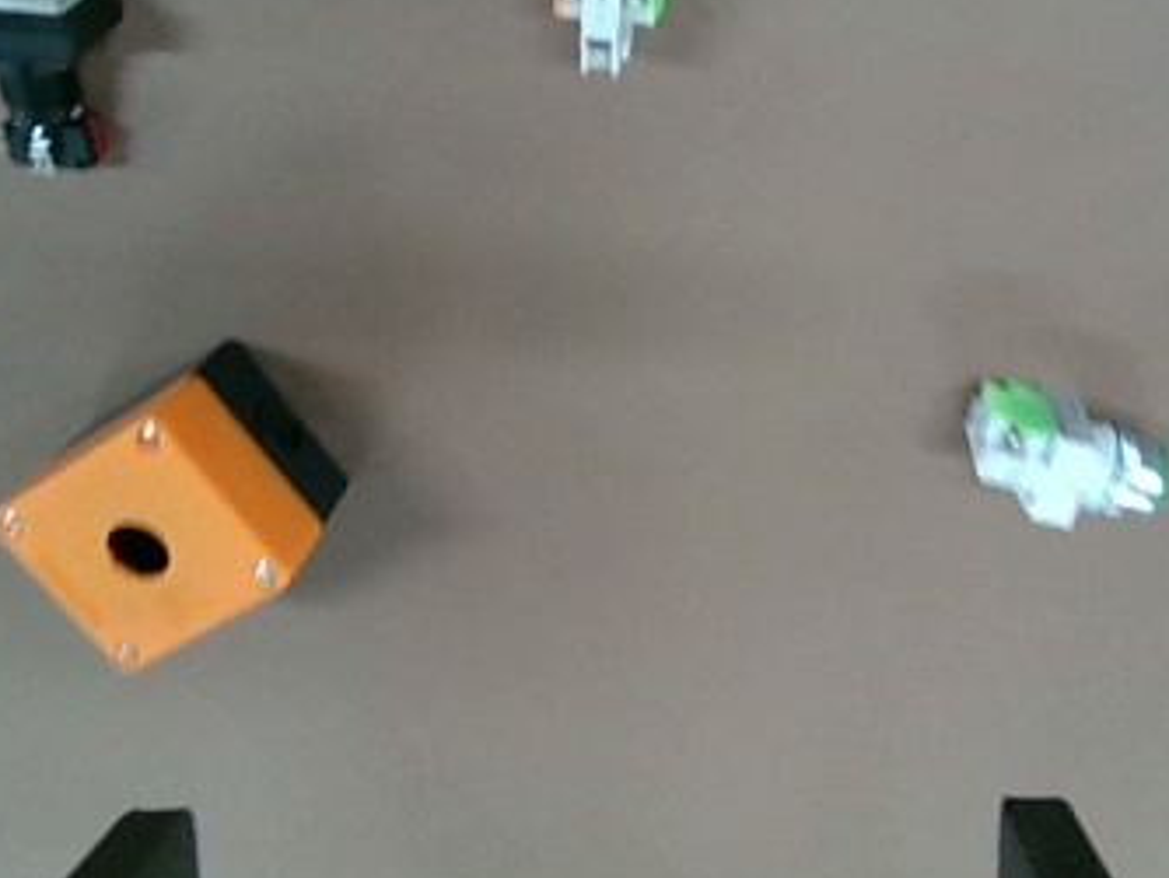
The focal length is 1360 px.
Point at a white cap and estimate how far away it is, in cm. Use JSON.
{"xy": [22, 29], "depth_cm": 40.7}
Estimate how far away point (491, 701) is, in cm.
53.9
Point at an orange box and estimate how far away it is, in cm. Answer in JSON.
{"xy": [166, 508], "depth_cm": 43.4}
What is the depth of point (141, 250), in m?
0.470
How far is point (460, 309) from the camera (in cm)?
46.8
